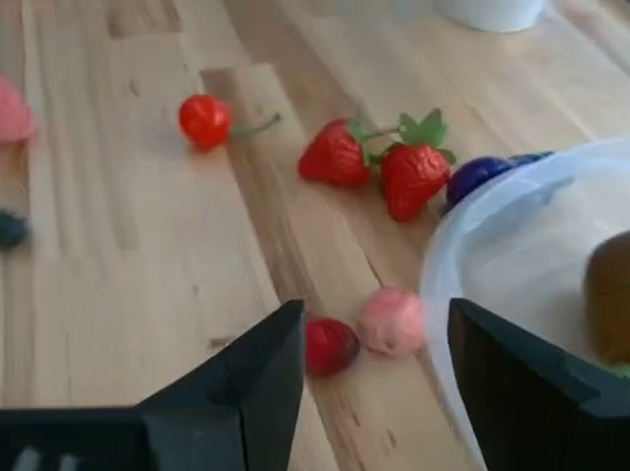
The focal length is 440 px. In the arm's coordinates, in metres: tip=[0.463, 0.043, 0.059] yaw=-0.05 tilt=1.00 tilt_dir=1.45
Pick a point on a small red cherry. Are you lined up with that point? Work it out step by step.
Small red cherry: pixel (331, 337)
Where the gripper would land if lowered straight down: (349, 398)
Error right in the picture ~ -0.009 m
Error up in the picture ~ 0.016 m
Picture right, in the arm's axes = (cos(yaw), sin(yaw)) = (cos(-0.05), sin(-0.05)) = (0.999, -0.050)
Picture up, in the arm's axes = (-sin(yaw), cos(yaw)) = (0.050, 0.999)
Move = error right * picture right + error up * picture up = -0.009 * (0.999, -0.050) + 0.016 * (0.050, 0.999) = (-0.008, 0.016) m
Target = tip + move = (0.463, 0.043) + (-0.008, 0.016) = (0.455, 0.059) m
Distance to move = sqrt((-0.008)**2 + 0.016**2) = 0.018 m
Lined up (within 0.02 m)? 0.018 < 0.02, so yes
